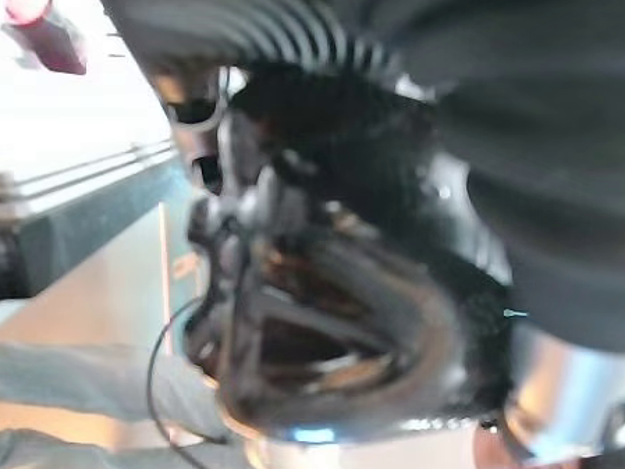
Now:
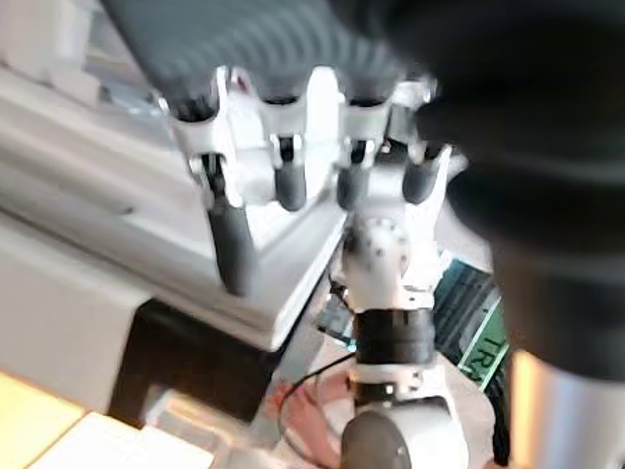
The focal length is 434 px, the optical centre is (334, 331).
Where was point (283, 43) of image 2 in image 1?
moved
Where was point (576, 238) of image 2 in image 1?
on the gripper
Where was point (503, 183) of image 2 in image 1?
on the gripper
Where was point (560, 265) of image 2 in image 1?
on the gripper
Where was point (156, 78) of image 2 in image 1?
on the gripper
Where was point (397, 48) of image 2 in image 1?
on the gripper
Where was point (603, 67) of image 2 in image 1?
on the gripper
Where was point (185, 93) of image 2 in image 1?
on the gripper
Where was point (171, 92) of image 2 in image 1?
on the gripper
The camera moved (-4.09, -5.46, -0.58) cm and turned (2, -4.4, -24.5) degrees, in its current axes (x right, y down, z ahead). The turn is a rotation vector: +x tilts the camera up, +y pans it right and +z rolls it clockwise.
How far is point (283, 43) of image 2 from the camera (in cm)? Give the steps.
Match in image 1: it moved, so can't triangulate
Estimated depth ≈ 7.6 cm
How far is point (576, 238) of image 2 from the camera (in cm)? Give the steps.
Match in image 1: it moves with the camera, so can't triangulate
Estimated depth ≈ 6.5 cm
